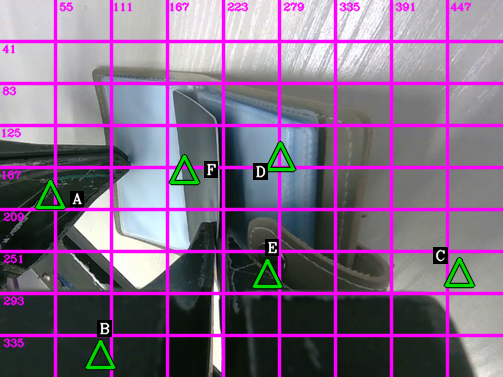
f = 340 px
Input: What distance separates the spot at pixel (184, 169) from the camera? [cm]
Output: 16.4 centimeters
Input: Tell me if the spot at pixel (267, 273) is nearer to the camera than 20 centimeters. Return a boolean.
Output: true
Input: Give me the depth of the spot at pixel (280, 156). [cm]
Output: 11.3 centimeters
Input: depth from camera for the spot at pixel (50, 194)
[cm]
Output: 16.1 centimeters
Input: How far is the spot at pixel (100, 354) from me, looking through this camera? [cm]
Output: 3.0 centimeters
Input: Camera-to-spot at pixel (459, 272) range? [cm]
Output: 11.5 centimeters
